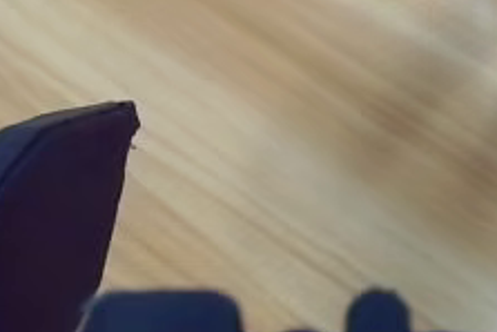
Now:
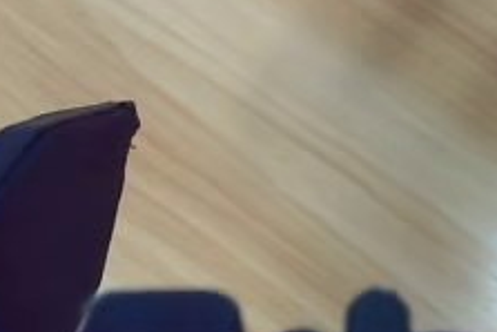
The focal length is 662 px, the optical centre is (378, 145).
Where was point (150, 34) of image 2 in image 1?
[154, 150]
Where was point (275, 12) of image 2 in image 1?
[270, 130]
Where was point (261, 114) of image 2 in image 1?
[256, 225]
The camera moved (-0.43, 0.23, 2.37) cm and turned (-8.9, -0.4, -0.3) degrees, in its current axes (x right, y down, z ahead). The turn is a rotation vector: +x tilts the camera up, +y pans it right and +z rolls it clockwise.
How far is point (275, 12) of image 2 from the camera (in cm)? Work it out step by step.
Match in image 1: (270, 130)
Lens distortion: small
Without the rotation = (270, 130) rotated by (8.9, 0.4, 0.3) degrees = (273, 25)
Disparity in y = 25 - 12 = 13 px
Pixels from centre = 25 - 145 = -120 px
Depth = (focal length · move down - pixels from centre · move ahead) / disparity = (662 · 0.23 - (-120) · 2.37) / 13 = (152.26 - (-284.4)) / 13 = 436.66 / 13 = 33.6 cm
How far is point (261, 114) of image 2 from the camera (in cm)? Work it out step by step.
Match in image 1: (256, 225)
Lens distortion: small
Without the rotation = (256, 225) rotated by (8.9, 0.4, 0.3) degrees = (261, 121)
Disparity in y = 121 - 114 = 7 px, too small to triangulate
Depth ≈ 32.3 cm
